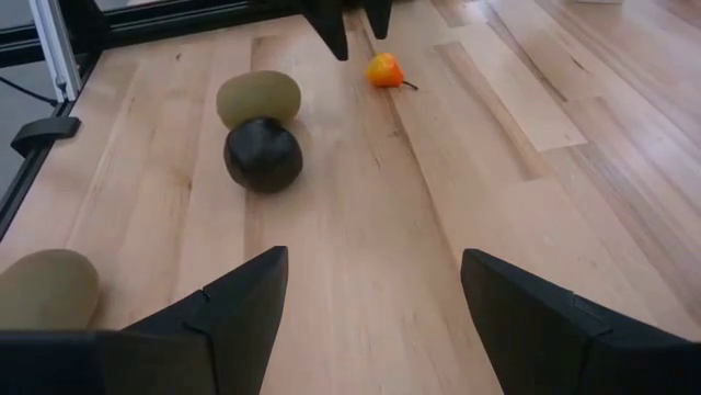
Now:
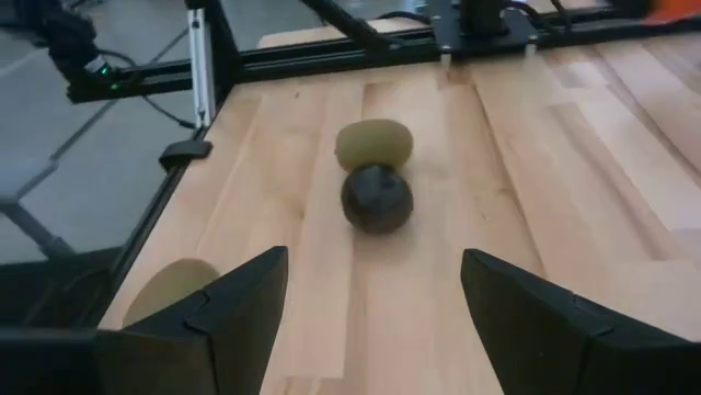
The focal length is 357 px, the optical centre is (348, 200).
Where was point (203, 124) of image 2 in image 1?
[66, 98]
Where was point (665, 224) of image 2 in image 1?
[536, 147]
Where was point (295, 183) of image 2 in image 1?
[180, 152]
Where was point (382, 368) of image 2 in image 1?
[281, 326]
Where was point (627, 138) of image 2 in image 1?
[505, 71]
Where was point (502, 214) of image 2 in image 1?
[394, 156]
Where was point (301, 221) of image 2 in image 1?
[189, 191]
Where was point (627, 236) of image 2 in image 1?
[505, 162]
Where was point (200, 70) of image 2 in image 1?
[51, 36]
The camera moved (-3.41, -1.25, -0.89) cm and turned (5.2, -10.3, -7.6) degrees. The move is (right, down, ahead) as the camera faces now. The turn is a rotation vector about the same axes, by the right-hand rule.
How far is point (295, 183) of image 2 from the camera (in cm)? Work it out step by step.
Same point in image 1: (180, 152)
Lens distortion: small
With the camera's turn undone = (180, 152) rotated by (-5.2, 10.3, 7.6) degrees = (259, 171)
Parallax in x = 259 − 295 = -36 px
Pixels from centre = 259 − 348 = -89 px
Depth = (focal length × move right − pixels from centre × move ahead) ÷ parallax = (357 × (-3.41) − (-89) × (-0.89)) ÷ (-36) = (-1217.37 − 79.21) ÷ (-36) = -1296.58 ÷ (-36) = 36.0 cm
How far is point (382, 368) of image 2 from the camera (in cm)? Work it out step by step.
Same point in image 1: (281, 326)
Lens distortion: small
With the camera's turn undone = (281, 326) rotated by (-5.2, 10.3, 7.6) degrees = (326, 354)
Parallax in x = 326 − 382 = -56 px
Pixels from centre = 326 − 348 = -22 px
Depth = (focal length × move right − pixels from centre × move ahead) ÷ parallax = (357 × (-3.41) − (-22) × (-0.89)) ÷ (-56) = (-1217.37 − 19.58) ÷ (-56) = -1236.95 ÷ (-56) = 22.1 cm
